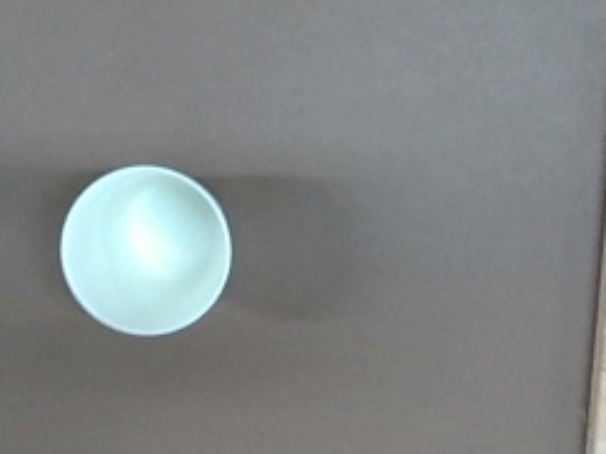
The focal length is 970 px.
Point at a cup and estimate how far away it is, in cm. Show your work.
Location: (148, 243)
Edges: (61, 250), (230, 250)
Apparent span = 230 - 61 = 169 px
Real span ≈ 7.7 cm
Distance from the camera = focal length * real span / apparent span = 970 * 7.7 / 169 = 44.2 cm
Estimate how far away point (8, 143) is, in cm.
50.8
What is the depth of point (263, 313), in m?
0.517
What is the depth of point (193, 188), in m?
0.446
